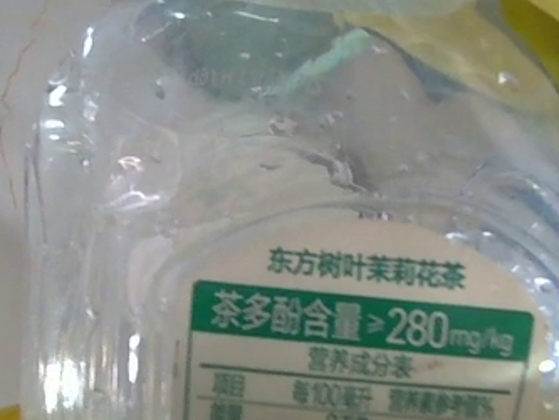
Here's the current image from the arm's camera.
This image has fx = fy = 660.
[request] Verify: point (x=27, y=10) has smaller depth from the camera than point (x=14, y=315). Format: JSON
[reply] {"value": false}
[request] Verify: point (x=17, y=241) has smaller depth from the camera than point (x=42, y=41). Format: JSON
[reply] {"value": true}
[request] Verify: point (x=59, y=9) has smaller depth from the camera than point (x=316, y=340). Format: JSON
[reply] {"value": false}
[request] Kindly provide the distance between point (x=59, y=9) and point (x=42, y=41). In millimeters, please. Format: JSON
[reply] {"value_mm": 40}
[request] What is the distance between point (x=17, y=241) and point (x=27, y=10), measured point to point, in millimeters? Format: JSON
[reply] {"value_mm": 183}
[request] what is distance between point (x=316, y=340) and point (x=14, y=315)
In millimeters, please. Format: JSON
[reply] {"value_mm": 358}
